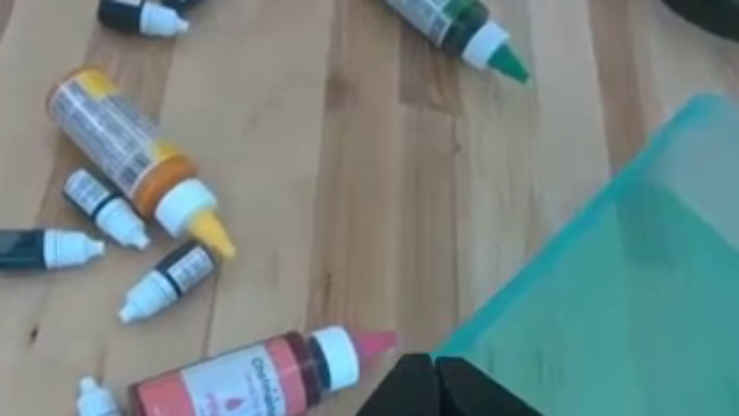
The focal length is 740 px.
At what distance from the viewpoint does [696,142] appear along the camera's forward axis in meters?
0.426

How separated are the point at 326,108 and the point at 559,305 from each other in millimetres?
169

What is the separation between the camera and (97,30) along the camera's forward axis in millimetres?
420

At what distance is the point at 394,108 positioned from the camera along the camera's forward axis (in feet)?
1.441

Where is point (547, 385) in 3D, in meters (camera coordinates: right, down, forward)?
(0.090, 0.089, 0.370)

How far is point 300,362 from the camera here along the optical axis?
0.314 meters

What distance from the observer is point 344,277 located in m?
0.376

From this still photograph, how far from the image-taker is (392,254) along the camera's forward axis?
38.9cm

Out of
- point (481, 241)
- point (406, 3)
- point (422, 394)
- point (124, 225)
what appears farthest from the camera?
point (406, 3)

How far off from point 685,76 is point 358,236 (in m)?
0.270

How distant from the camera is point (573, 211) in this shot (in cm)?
43.0

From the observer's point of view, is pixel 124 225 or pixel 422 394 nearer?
pixel 422 394

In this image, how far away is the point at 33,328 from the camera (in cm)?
32.9

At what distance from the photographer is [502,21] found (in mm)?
497

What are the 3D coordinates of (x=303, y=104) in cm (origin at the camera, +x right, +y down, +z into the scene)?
(-3.8, -5.8, 42.6)

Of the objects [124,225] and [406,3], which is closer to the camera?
[124,225]

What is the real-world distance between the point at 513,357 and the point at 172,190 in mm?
187

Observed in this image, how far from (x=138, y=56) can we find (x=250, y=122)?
0.074 m

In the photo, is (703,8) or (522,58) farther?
(703,8)

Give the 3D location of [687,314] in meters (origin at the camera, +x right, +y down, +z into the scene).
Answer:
(0.176, 0.059, 0.410)

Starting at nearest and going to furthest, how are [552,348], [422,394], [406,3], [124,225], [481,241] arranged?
1. [422,394]
2. [124,225]
3. [552,348]
4. [481,241]
5. [406,3]

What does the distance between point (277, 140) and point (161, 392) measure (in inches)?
6.42

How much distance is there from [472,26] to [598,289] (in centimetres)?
16.9
